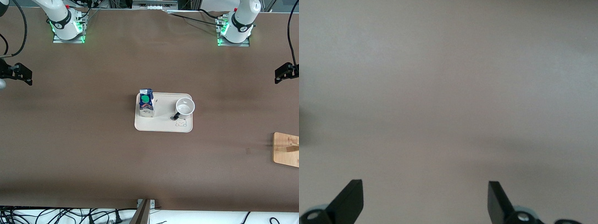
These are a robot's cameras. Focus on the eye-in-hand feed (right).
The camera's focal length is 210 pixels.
the point at <353, 208> depth value: 13 cm
point-to-point distance the point at <452, 103>–the point at <307, 138>: 39 cm
the point at <511, 166> range from camera: 58 cm
depth at the point at <307, 138>: 55 cm
lens-to-point at <452, 103> distance: 55 cm
range to the point at <310, 64>: 52 cm
the point at <498, 96> depth: 55 cm
d(the point at <310, 64>, the point at <353, 208>): 52 cm
